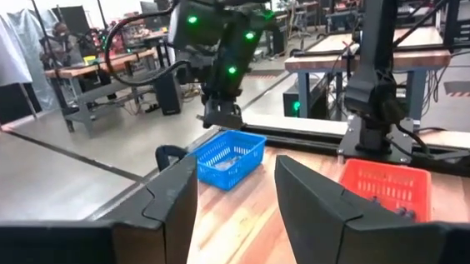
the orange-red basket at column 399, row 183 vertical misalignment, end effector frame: down 18.2 cm
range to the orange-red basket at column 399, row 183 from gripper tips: 43.1 cm
